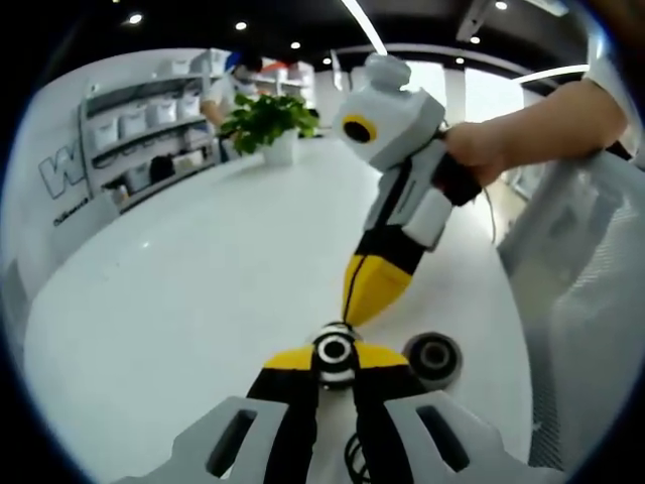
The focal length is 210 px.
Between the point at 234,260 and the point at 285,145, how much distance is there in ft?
1.95

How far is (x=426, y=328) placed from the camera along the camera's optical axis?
5.74 inches

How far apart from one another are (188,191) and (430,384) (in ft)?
2.72

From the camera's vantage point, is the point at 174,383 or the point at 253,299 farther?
the point at 253,299

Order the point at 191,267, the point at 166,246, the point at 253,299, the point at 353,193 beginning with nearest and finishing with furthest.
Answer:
the point at 253,299 → the point at 191,267 → the point at 166,246 → the point at 353,193

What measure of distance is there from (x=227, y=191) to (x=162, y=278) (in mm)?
371

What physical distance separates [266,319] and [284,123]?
0.67 m

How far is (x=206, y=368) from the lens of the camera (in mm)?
125

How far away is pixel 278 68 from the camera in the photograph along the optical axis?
2.61m

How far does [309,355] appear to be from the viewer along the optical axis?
3.74 inches

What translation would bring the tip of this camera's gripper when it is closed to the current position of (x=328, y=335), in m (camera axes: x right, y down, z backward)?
(-0.004, -0.005, -0.008)

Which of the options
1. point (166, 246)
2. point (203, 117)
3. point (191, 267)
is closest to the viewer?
point (191, 267)

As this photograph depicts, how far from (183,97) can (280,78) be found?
162.4 cm

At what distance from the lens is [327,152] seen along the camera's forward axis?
2.910 feet

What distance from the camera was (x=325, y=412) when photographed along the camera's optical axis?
0.331 feet

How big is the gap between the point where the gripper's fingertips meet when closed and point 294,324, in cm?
5.6

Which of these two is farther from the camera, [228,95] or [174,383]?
[228,95]

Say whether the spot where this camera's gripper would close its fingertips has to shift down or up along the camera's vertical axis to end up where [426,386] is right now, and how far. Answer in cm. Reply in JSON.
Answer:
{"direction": "down", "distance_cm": 1.9}

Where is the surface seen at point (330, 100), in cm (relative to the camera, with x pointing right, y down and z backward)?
(2.3, -342.8, -413.1)

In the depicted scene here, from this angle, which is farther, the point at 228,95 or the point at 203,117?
the point at 203,117

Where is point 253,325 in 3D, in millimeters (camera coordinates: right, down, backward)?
(-63, 64, -163)

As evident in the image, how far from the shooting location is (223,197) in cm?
48.7

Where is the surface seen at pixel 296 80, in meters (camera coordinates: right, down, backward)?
(-0.607, -3.155, -3.093)

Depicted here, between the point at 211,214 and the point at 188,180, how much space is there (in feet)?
2.21

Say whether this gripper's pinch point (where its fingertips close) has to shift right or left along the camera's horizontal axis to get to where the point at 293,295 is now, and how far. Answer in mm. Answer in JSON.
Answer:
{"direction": "left", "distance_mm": 36}

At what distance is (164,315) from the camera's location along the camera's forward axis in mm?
169

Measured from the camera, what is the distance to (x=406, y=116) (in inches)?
4.51
